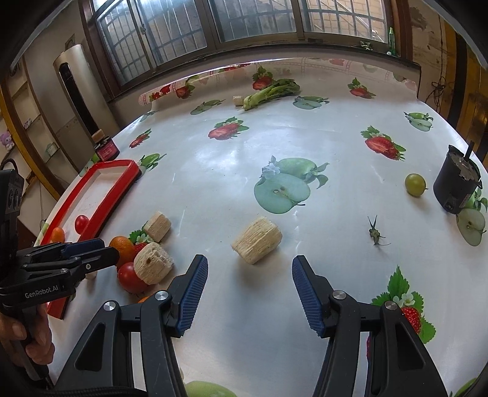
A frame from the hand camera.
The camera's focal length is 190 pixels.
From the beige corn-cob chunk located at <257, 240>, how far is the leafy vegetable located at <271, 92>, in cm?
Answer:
~36.5 cm
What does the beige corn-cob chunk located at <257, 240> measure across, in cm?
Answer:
~3.7 cm
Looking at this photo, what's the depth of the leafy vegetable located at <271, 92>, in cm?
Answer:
~36.1 cm
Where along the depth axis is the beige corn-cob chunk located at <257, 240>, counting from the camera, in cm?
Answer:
~14.2 cm
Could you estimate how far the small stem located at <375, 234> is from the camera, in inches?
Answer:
~5.7 in
